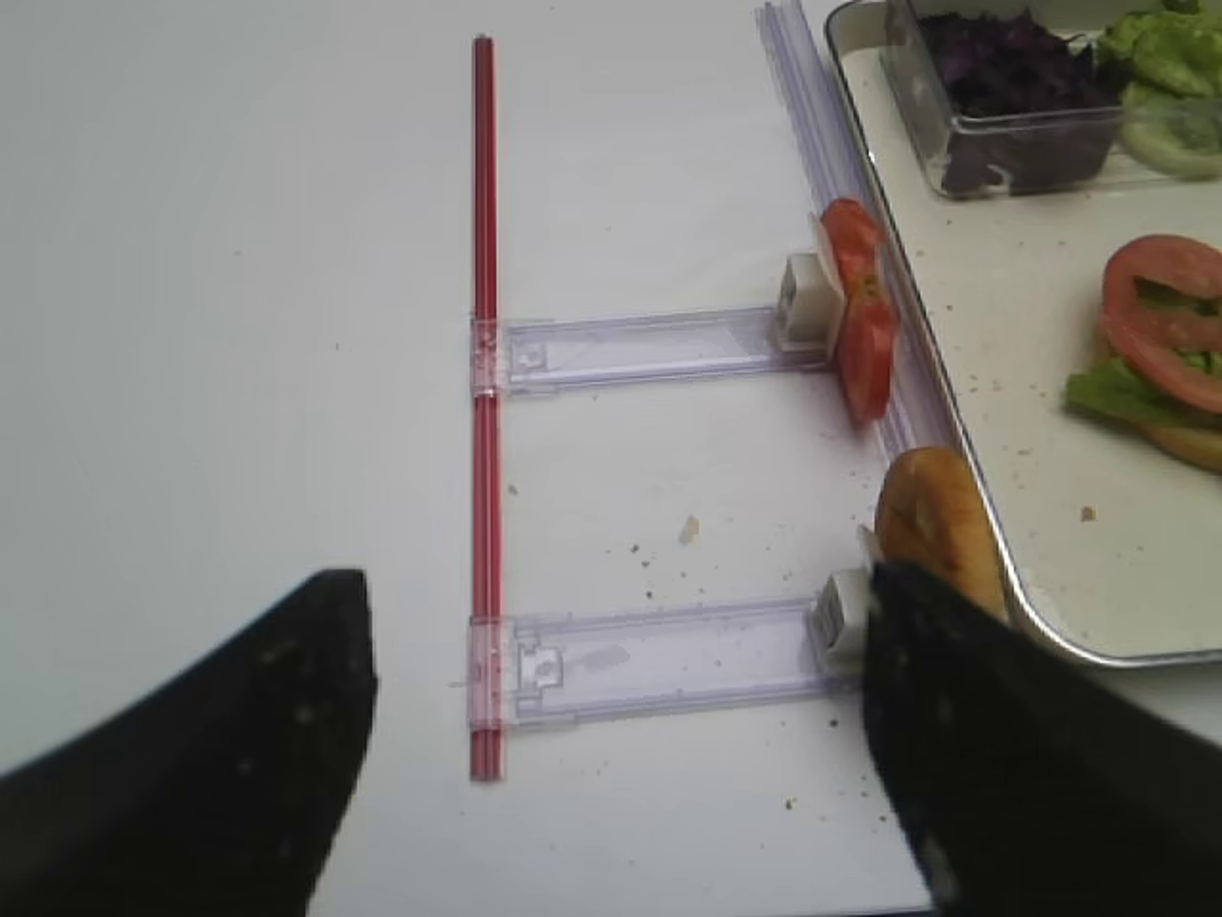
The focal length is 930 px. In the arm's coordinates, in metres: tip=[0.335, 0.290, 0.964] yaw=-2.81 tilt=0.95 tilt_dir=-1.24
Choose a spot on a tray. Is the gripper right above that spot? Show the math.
Tray: at (1104, 526)
Going straight down, the gripper lands at: (607, 866)
Offset right in the picture ≈ 0.187 m
Offset up in the picture ≈ 0.114 m
Picture right, in the arm's axes = (cos(yaw), sin(yaw)) = (cos(-2.81), sin(-2.81)) = (-0.946, -0.326)
Picture up, in the arm's axes = (-sin(yaw), cos(yaw)) = (0.326, -0.946)
Move = offset right × picture right + offset up × picture up = 0.187 × (-0.946, -0.326) + 0.114 × (0.326, -0.946) = (-0.140, -0.169) m
Goal = tip + move = (0.335, 0.290) + (-0.140, -0.169) = (0.195, 0.121) m
Length of the move = √((-0.140)² + (-0.169)²) = 0.219 m
Lined up (within 0.02 m)? 0.219 ≥ 0.02, so no
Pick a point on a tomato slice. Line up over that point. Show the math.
Tomato slice: at (1148, 335)
Going straight down, the gripper lands at: (607, 866)
Offset right in the picture ≈ 0.211 m
Offset up in the picture ≈ 0.181 m
Picture right, in the arm's axes = (cos(yaw), sin(yaw)) = (cos(-2.81), sin(-2.81)) = (-0.946, -0.326)
Picture up, in the arm's axes = (-sin(yaw), cos(yaw)) = (0.326, -0.946)
Move = offset right × picture right + offset up × picture up = 0.211 × (-0.946, -0.326) + 0.181 × (0.326, -0.946) = (-0.141, -0.240) m
Goal = tip + move = (0.335, 0.290) + (-0.141, -0.240) = (0.194, 0.050) m
Length of the move = √((-0.141)² + (-0.240)²) = 0.278 m
Lined up already (within 0.02 m)? 0.278 ≥ 0.02, so no
